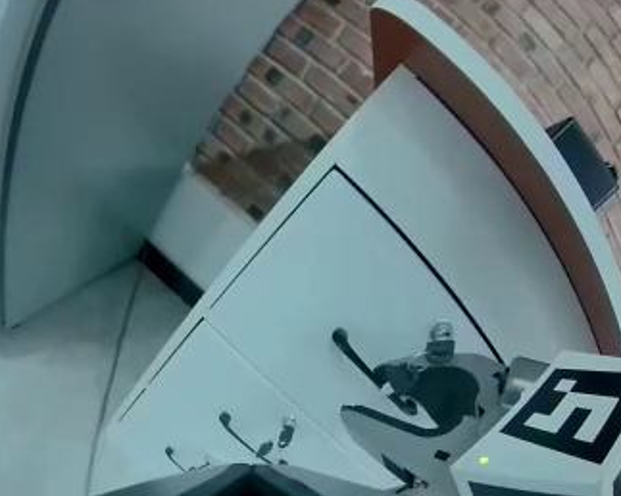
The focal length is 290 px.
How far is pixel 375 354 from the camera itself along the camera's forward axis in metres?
0.24

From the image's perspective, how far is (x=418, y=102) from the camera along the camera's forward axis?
0.627 ft

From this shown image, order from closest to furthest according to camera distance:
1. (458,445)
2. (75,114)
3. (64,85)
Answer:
(458,445), (64,85), (75,114)

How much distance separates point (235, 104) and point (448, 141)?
677 millimetres

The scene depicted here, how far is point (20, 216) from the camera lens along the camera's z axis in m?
0.30

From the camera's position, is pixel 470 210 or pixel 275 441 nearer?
pixel 470 210

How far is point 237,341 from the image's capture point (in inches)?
10.69

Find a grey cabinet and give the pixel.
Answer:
(43, 64)

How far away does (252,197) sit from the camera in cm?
80.0

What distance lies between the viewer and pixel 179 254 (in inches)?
33.11

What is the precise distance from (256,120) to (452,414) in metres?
0.75

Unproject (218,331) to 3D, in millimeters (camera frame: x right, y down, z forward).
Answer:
(-92, 82, 273)

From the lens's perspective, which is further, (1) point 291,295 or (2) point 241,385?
(2) point 241,385

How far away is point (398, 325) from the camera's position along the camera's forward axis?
9.19 inches

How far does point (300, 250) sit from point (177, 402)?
0.903ft

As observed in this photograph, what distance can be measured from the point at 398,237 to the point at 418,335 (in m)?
0.08

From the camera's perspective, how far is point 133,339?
638mm

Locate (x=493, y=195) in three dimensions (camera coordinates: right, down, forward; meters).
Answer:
(0.124, -0.040, 0.196)
